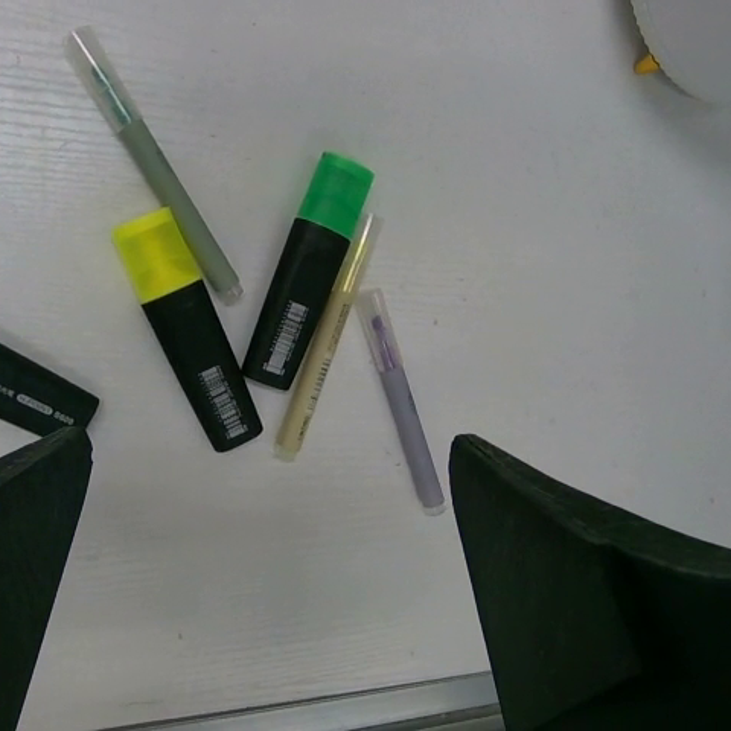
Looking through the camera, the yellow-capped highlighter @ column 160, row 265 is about 23.9 centimeters away.
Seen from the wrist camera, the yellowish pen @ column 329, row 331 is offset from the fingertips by 2.4 centimeters right.
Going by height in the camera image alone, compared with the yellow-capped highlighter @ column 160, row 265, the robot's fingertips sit lower.
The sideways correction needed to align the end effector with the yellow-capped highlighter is 4.6 centimeters left.
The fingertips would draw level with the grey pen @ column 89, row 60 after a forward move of 15.9 centimeters.
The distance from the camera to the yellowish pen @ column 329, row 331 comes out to 27.0 centimeters.
